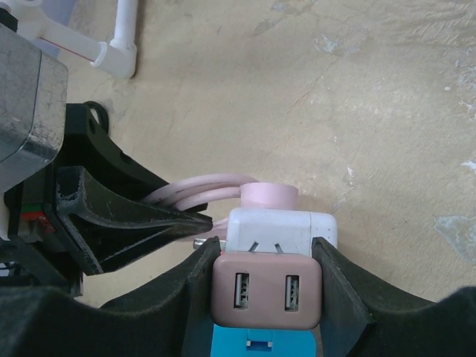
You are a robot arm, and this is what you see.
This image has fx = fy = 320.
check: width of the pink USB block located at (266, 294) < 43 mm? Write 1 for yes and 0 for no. 1
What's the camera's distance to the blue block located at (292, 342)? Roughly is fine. 175 mm.
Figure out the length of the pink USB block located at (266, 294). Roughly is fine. 38 mm.
